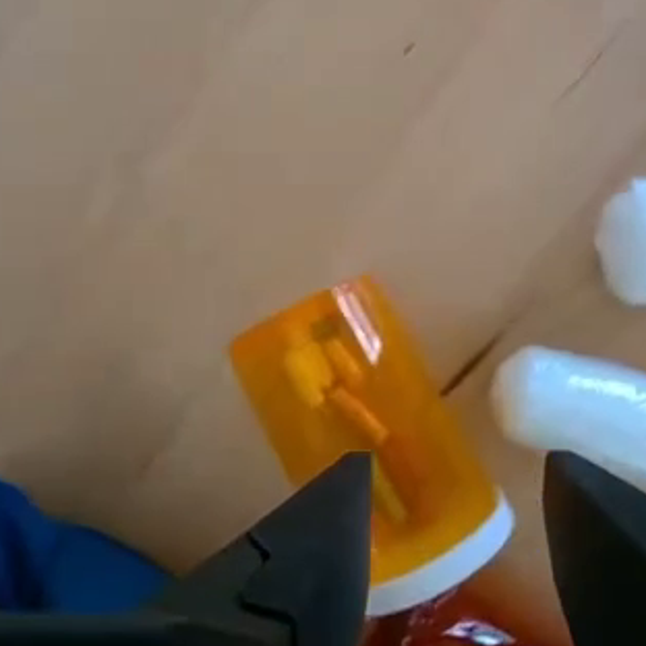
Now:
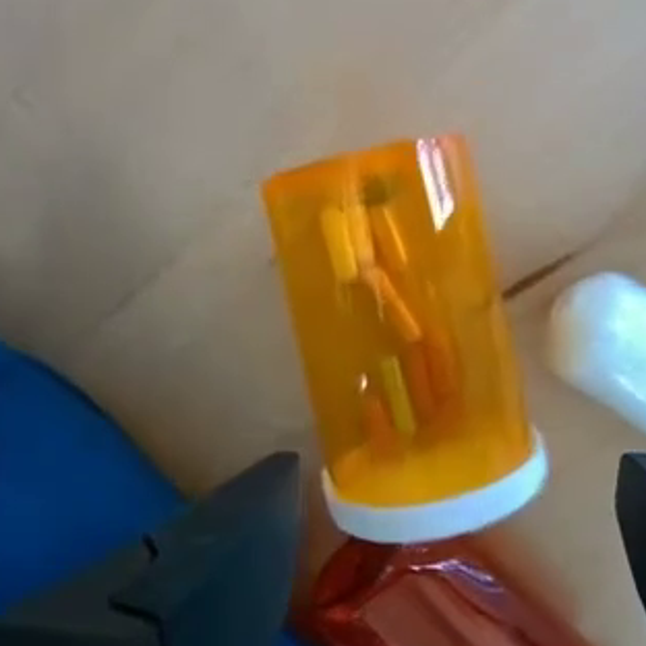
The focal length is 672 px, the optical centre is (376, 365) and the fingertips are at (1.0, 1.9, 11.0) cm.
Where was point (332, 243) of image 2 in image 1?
[296, 379]
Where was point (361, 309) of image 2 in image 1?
[332, 427]
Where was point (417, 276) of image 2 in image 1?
[371, 388]
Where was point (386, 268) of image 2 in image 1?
[346, 387]
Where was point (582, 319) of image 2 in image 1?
[513, 392]
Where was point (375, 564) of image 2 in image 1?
[395, 637]
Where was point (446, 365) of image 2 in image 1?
[415, 454]
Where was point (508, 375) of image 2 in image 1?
[457, 451]
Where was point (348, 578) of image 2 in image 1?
out of view
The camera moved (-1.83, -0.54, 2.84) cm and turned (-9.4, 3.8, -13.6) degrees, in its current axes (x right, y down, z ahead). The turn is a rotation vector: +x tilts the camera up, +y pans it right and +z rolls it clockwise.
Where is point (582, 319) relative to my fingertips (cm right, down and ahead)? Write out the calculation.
Match in image 1: (513, 392)
Lens distortion: small
Without the rotation = (513, 392) rotated by (9.4, -3.8, 13.6) degrees = (471, 309)
Shift in x = 471 - 582 = -111 px
Pixels from centre = 471 - 376 = 95 px
Depth = (focal length × move right - pixels from centre × move ahead) / shift = (672 × (-1.83) - 95 × 2.84) / (-111) = (-1229.76 - 269.8) / (-111) = -1499.56 / (-111) = 13.5 cm
Right of the camera = (x - centre x) × depth / focal length = (582 - 376) × 13.5 / 672 = 4.1 cm
Down from the camera = (y - centre y) × depth / focal length = (319 - 365) × 13.5 / 672 = -0.9 cm
Offset = (right, down, depth) - fingertips = (4.1, -0.9, 13.5) - (1.0, 1.9, 11.0) = (3.1, -2.8, 2.5) cm
Between the fingers? no
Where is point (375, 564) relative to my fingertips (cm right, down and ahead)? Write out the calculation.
Match in image 1: (395, 637)
Lens distortion: small
Without the rotation = (395, 637) rotated by (9.4, -3.8, 13.6) degrees = (302, 509)
Shift in x = 302 - 375 = -73 px
Pixels from centre = 302 - 376 = -74 px
Depth = (focal length × move right - pixels from centre × move ahead) / shift = (672 × (-1.83) - (-74) × 2.84) / (-73) = (-1229.76 - (-210.16)) / (-73) = -1019.6 / (-73) = 14.0 cm
Right of the camera = (x - centre x) × depth / focal length = (375 - 376) × 14.0 / 672 = 0.0 cm
Down from the camera = (y - centre y) × depth / focal length = (564 - 365) × 14.0 / 672 = 4.1 cm
Offset = (right, down, depth) - fingertips = (0.0, 4.1, 14.0) - (1.0, 1.9, 11.0) = (-1.0, 2.2, 3.0) cm
Between the fingers? no
